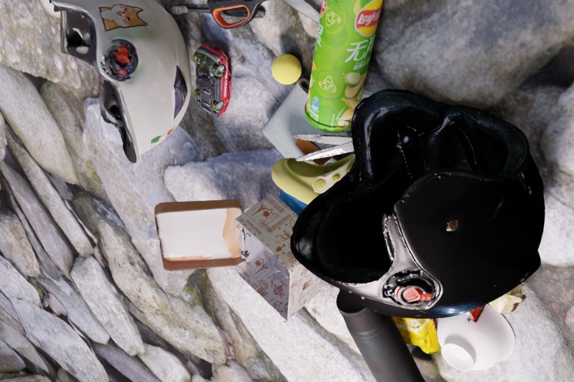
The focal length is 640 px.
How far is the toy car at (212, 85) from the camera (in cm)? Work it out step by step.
Edge pixels: (211, 45), (213, 116)
Real span across the view ≈ 10.7 cm
Span in the image = √((213 - 211)² + (116 - 45)²) = 71 px
Depth = focal length × real span / span in the image = 640 × 10.7 / 71 = 96.5 cm
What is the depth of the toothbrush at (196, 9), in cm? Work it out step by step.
Edge pixels: (169, 10), (266, 13)
Real span across the view ≈ 13.6 cm
Span in the image = √((266 - 169)² + (13 - 10)²) = 97 px
Depth = focal length × real span / span in the image = 640 × 13.6 / 97 = 89.7 cm
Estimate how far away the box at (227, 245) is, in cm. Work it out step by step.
Edge pixels: (154, 211), (321, 282)
Real span across the view ≈ 28.8 cm
Span in the image = √((321 - 154)² + (282 - 211)²) = 181 px
Depth = focal length × real span / span in the image = 640 × 28.8 / 181 = 101.8 cm
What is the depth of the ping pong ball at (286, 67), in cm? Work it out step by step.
Edge pixels: (286, 53), (286, 85)
Real span across the view ≈ 4.2 cm
Span in the image = 85 - 53 = 32 px
Depth = focal length × real span / span in the image = 640 × 4.2 / 32 = 84.0 cm
